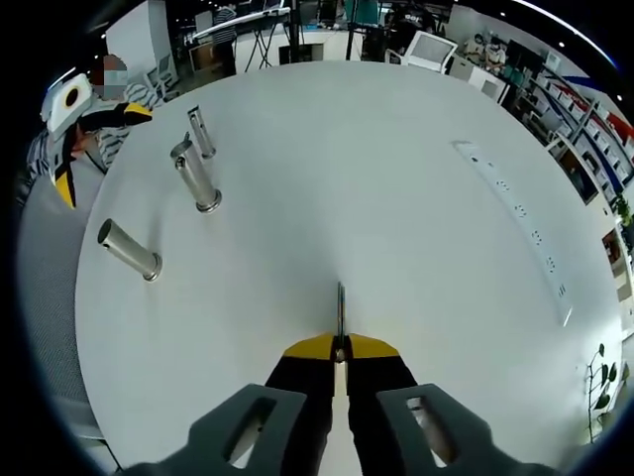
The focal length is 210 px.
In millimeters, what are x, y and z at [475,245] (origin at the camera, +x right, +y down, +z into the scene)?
(134, 3, 160)

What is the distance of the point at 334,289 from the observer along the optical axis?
0.452 ft

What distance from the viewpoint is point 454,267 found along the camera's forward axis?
5.86 inches

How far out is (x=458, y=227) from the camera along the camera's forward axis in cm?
16.8

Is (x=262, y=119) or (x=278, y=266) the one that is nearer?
(x=278, y=266)

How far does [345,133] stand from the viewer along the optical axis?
0.223 metres

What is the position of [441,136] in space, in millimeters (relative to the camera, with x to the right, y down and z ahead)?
(161, -154, 244)

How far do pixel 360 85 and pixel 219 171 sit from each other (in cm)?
31.1

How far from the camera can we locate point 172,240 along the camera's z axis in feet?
0.485

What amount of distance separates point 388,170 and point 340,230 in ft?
0.293

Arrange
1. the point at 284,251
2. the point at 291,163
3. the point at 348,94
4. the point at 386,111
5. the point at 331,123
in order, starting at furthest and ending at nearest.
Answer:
the point at 348,94 > the point at 386,111 > the point at 331,123 > the point at 291,163 > the point at 284,251

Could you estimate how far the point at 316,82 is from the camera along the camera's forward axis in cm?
31.3

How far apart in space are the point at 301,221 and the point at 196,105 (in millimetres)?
369

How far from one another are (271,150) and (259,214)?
0.086m

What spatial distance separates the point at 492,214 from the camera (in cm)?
18.0

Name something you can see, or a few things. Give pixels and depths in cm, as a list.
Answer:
- cotter pin (339,306): 13.1 cm

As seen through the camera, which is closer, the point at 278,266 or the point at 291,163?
the point at 278,266

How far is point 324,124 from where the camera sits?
0.759 ft
